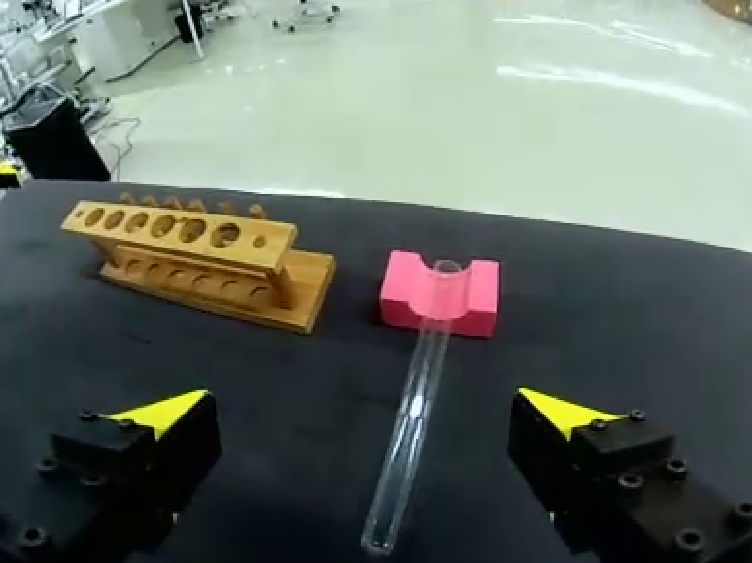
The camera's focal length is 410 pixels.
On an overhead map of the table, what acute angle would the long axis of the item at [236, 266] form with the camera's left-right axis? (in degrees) 14°
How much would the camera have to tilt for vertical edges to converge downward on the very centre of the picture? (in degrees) 36°
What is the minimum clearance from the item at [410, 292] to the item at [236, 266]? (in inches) 1.9 in
